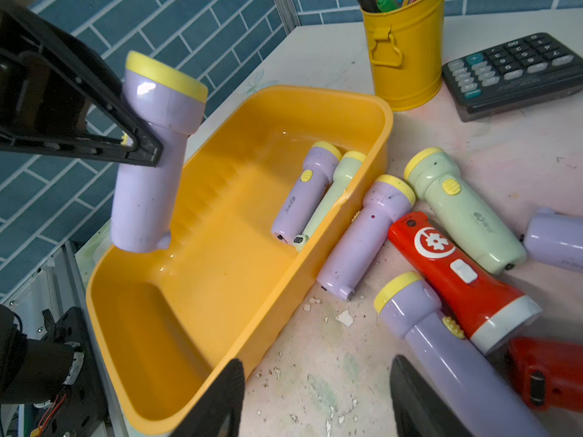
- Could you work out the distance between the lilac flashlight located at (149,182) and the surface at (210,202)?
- about 21.3 cm
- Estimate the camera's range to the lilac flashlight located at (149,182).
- about 17.4 cm
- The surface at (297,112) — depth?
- about 36.5 cm
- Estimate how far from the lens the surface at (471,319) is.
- about 15.9 cm
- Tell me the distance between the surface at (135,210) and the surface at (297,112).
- about 26.1 cm
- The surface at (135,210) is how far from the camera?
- about 17.8 cm
